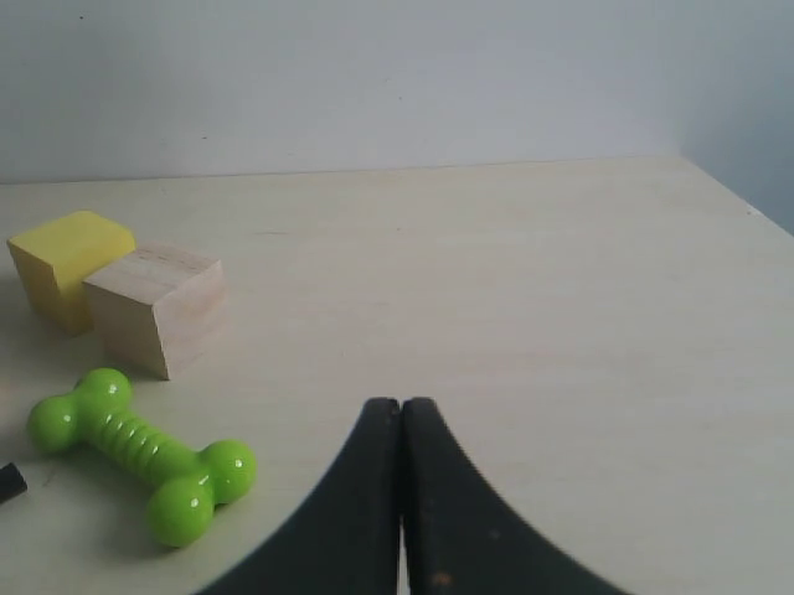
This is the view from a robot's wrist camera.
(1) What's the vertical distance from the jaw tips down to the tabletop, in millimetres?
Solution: 174 millimeters.
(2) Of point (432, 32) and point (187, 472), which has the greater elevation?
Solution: Point (432, 32).
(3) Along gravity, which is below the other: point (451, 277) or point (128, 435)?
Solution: Point (451, 277).
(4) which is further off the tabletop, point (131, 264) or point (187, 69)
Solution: Point (187, 69).
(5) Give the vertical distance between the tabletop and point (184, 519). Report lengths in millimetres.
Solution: 22 millimeters.
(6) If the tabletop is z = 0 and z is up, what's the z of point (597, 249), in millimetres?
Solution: 0 millimeters.
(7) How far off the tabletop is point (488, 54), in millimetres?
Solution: 124 millimeters.
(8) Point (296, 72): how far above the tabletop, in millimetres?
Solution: 110 millimeters.
